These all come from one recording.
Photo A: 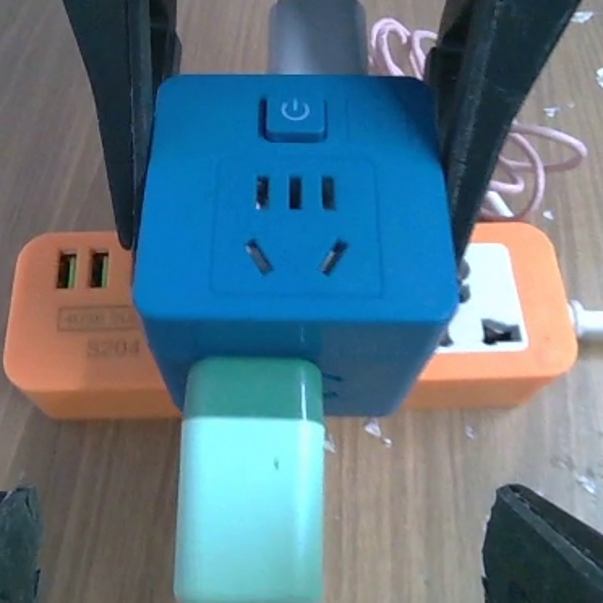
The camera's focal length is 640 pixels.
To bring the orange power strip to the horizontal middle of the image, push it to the right.
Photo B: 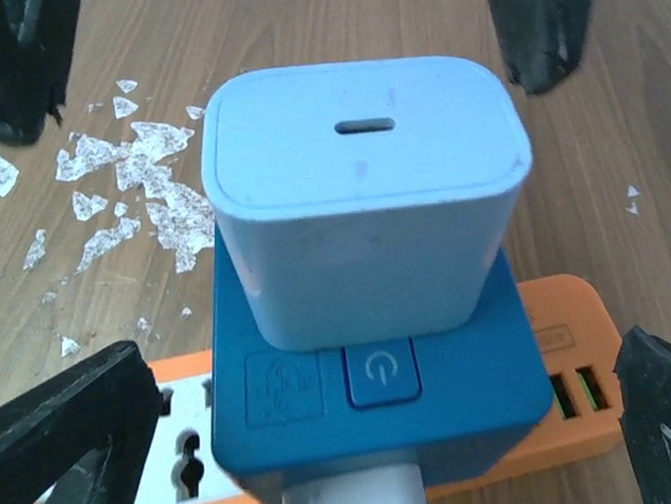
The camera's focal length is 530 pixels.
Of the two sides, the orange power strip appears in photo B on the right.
